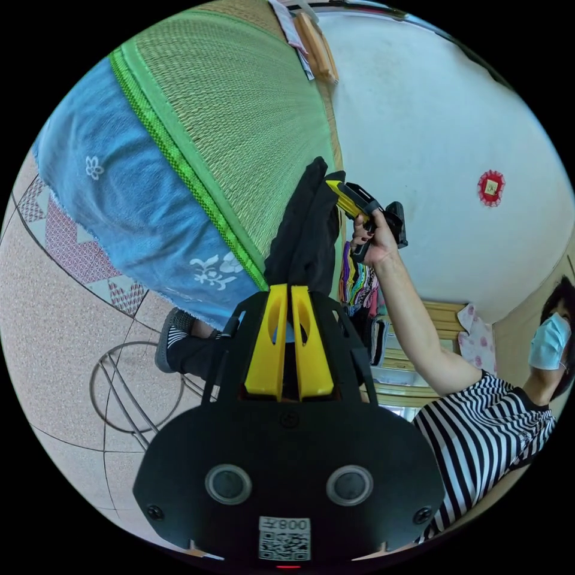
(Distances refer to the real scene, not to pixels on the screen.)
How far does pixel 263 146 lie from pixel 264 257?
172mm

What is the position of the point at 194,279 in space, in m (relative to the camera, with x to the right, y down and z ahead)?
(-0.134, -0.016, 0.210)

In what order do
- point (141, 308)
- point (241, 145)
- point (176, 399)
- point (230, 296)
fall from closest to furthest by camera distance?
point (241, 145), point (230, 296), point (141, 308), point (176, 399)

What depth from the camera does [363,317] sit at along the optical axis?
1.64 metres

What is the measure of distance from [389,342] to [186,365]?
2092 millimetres

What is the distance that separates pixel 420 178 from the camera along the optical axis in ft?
2.61

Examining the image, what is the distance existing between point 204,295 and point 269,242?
13.4 centimetres

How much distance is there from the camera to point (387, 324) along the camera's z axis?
1.52m

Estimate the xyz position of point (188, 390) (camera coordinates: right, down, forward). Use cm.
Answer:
(-62.6, 60.8, 80.6)

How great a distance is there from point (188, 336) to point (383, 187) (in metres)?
1.51

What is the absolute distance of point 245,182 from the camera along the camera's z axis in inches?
6.64

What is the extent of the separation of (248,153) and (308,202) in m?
0.18

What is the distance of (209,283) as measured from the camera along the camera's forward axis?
216 millimetres

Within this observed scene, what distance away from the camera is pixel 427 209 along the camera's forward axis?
0.96 m

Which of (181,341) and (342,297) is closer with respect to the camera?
(181,341)

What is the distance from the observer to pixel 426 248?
126.6 centimetres

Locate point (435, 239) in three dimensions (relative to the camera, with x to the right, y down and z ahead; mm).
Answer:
(1314, -465, 1134)

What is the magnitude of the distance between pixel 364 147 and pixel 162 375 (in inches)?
70.69

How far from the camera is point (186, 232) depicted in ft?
0.47

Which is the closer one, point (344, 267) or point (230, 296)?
point (230, 296)

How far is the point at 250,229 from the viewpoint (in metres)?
0.19

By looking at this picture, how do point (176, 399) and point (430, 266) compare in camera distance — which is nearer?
point (176, 399)

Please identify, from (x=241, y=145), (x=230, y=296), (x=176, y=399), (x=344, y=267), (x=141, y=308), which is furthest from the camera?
(x=344, y=267)
